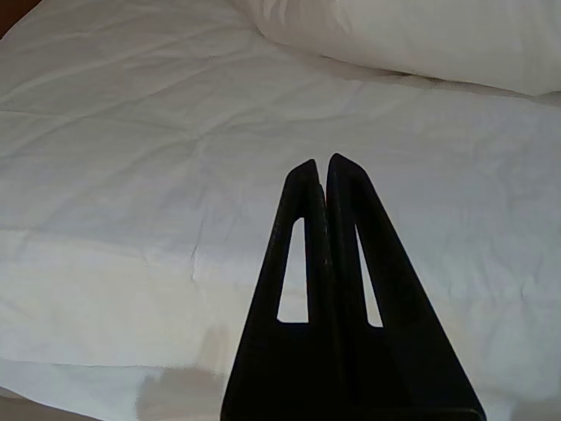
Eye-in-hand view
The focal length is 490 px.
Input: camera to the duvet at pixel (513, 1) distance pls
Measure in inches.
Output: 18.5 inches
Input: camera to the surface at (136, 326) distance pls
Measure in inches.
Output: 20.3 inches
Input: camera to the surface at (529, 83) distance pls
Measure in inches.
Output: 20.6 inches
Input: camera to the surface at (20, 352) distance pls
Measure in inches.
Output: 22.8 inches
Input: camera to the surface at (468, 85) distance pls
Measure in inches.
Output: 22.8 inches
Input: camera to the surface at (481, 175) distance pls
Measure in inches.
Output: 18.9 inches
